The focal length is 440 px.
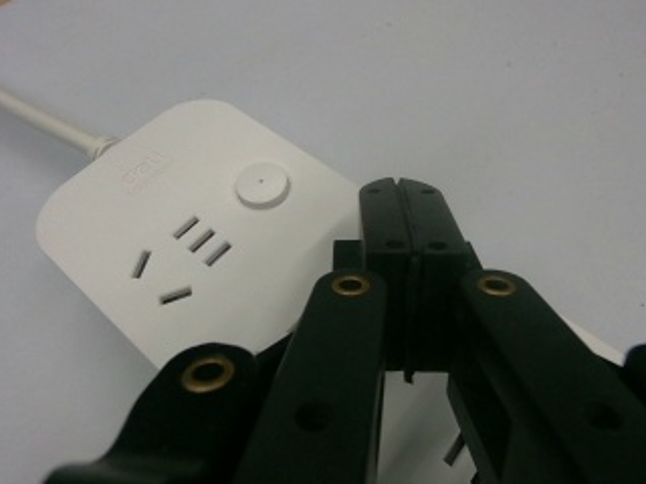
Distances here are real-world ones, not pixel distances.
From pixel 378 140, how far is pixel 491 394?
123 millimetres

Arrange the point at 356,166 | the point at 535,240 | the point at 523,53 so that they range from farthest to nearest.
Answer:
the point at 523,53 → the point at 356,166 → the point at 535,240

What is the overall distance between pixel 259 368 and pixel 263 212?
0.061 meters

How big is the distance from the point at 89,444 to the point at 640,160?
0.204 metres

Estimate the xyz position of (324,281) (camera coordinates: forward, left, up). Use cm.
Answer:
(7.7, 0.0, -0.7)

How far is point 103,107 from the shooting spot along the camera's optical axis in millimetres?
192

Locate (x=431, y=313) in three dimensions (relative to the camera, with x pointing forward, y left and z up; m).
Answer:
(0.081, -0.020, -0.014)

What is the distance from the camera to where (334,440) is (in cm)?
4.8

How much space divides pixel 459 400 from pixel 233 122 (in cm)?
10.4

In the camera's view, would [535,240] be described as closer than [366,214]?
No

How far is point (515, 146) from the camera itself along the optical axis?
16.2 cm

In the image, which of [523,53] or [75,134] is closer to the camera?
[75,134]

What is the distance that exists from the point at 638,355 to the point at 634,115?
15.1 cm

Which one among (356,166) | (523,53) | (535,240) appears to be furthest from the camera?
(523,53)

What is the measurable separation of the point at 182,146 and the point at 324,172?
44 mm

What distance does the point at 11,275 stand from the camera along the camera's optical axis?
0.154 m

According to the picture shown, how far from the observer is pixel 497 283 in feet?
0.246

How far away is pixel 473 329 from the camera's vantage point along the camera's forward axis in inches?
2.66

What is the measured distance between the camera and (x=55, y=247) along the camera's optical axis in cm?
12.0

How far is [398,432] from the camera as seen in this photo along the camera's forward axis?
81 mm

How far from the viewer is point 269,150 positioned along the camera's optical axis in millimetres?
131

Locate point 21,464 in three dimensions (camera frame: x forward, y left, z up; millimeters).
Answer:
(123, 80, -59)

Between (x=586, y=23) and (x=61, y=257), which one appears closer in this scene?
(x=61, y=257)
